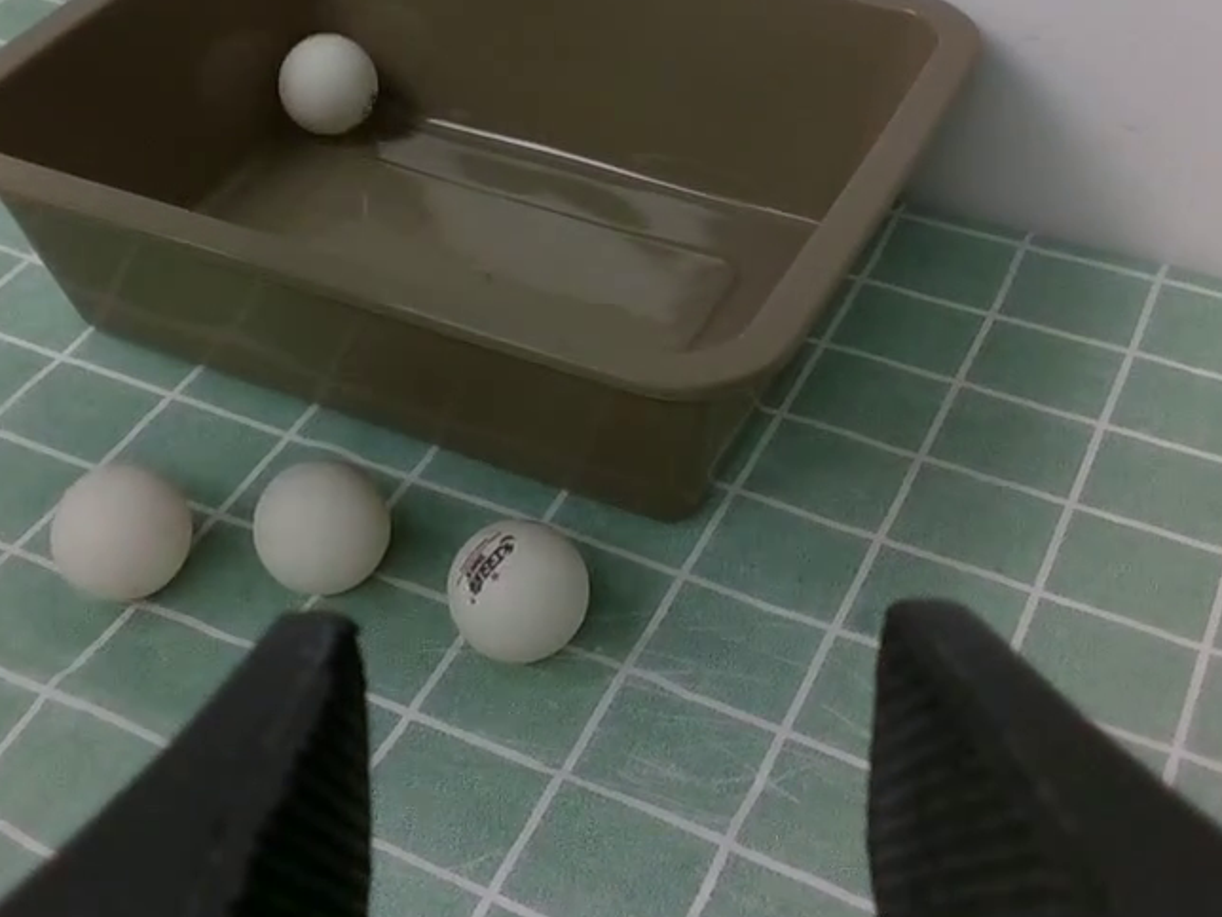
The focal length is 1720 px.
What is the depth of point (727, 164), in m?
0.66
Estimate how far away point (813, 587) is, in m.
0.52
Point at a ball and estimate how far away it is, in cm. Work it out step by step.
Position in the image: (317, 511)
Opposite edges: (253, 528), (389, 528)
Apparent span = 389 - 253 = 136 px
Actual span ≈ 4.0 cm
Depth = focal length · actual span / apparent span = 1720 · 4.0 / 136 = 50.6 cm
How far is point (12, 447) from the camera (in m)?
0.59
